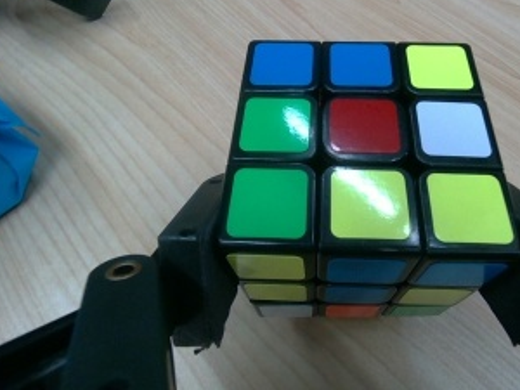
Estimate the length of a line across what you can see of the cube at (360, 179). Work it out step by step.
Physical size: about 5.4 cm
Edge pixels: (226, 178), (505, 181)
Apparent size = sqrt((505 - 226)^2 + (181 - 178)^2) = 279 px
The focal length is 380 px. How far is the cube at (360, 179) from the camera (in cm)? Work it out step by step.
Depth = focal length * physical size / apparent size = 380 * 5.4 / 279 = 7.4 cm
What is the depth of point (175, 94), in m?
0.19
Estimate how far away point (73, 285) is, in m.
0.13
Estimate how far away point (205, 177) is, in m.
0.16
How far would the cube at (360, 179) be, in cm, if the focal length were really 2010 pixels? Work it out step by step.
Depth = focal length * physical size / apparent size = 2010 * 5.4 / 279 = 38.9 cm
